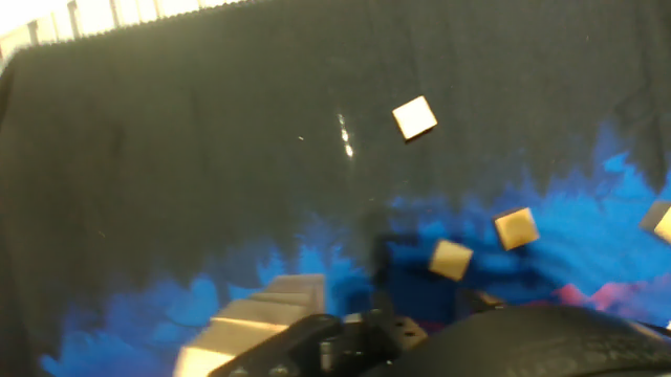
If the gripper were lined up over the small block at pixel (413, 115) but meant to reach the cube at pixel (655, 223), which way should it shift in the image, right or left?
Right.

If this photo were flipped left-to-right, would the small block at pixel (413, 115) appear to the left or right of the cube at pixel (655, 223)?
Right.

